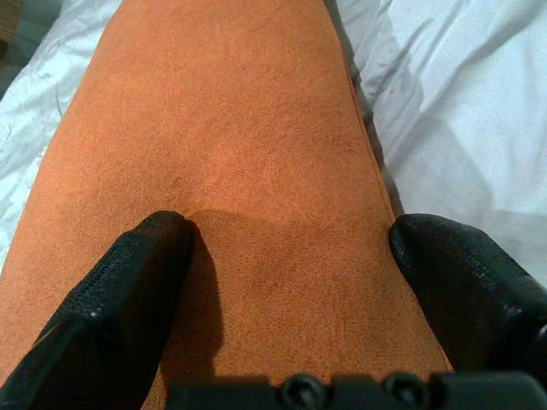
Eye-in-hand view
deeper object, the point at x=323, y=30 vs the point at x=164, y=377:
The point at x=323, y=30
nearest pick (the point at x=315, y=29, the point at x=389, y=228):
The point at x=389, y=228
distance camera to the point at x=310, y=46:
0.137m
the point at x=237, y=119 distance to camera:
0.123m
distance from camera to the point at x=309, y=107:
0.121m
estimated 3D distance, the point at x=323, y=30 to the point at x=164, y=377:
0.139m
